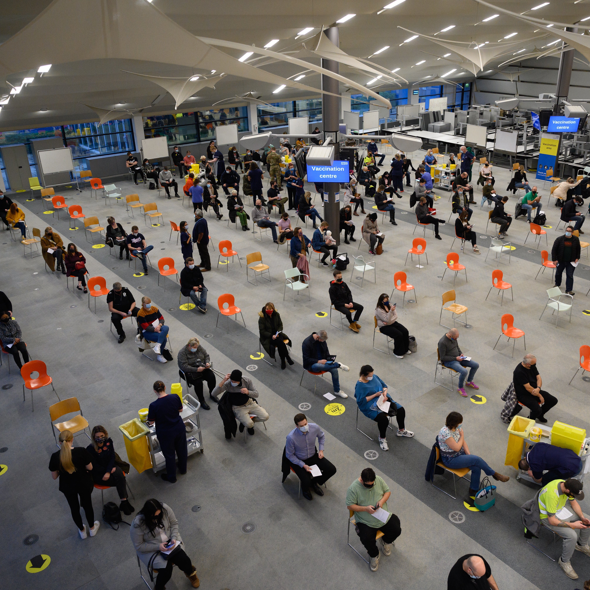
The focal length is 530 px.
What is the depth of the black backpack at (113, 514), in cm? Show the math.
Endpoints: (112, 501), (112, 529)
Real size ≈ 33.2 cm
Size in pixels = 529 - 501 = 28 px
Depth = focal length · real size / size in pixels = 530 · 33.2 / 28 = 628.4 cm
